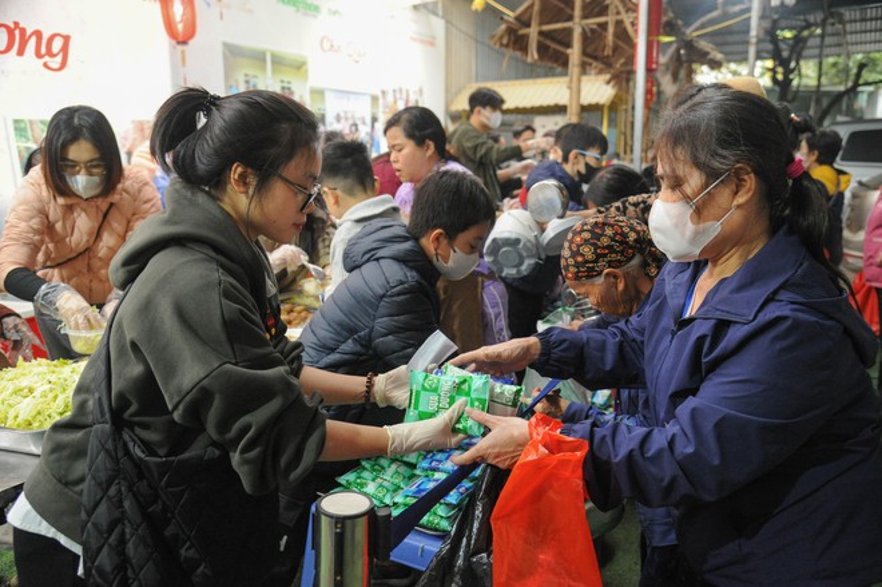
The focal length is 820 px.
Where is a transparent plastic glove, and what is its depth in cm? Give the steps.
Position in the image: (426, 432)
Opposite edges: (386, 451), (464, 409)
Size in the image = sqrt((464 - 386)^2 + (451 - 409)^2) = 89 px
Physical size ≈ 16.9 cm
Depth = focal length * physical size / size in the image = 820 * 16.9 / 89 = 155.7 cm
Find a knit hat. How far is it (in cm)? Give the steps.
Position in the image: (607, 248)
Opposite edges: (561, 252), (652, 244)
Size in the image = sqrt((652 - 561)^2 + (252 - 244)^2) = 91 px
Physical size ≈ 21.8 cm
Depth = focal length * physical size / size in the image = 820 * 21.8 / 91 = 196.4 cm
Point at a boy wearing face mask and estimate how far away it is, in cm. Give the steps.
Position in the image: (397, 284)
Opposite edges: (333, 415), (469, 174)
Size in the image = sqrt((469 - 333)^2 + (415 - 174)^2) = 277 px
Physical size ≈ 68.1 cm
Depth = focal length * physical size / size in the image = 820 * 68.1 / 277 = 201.6 cm
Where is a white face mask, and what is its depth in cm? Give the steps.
Position in the image: (682, 227)
Opposite edges: (654, 241), (734, 206)
Size in the image = sqrt((734 - 654)^2 + (241 - 206)^2) = 87 px
Physical size ≈ 15.6 cm
Depth = focal length * physical size / size in the image = 820 * 15.6 / 87 = 147.0 cm
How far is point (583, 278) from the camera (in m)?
1.984
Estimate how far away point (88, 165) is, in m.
2.514
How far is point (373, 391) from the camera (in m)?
1.890
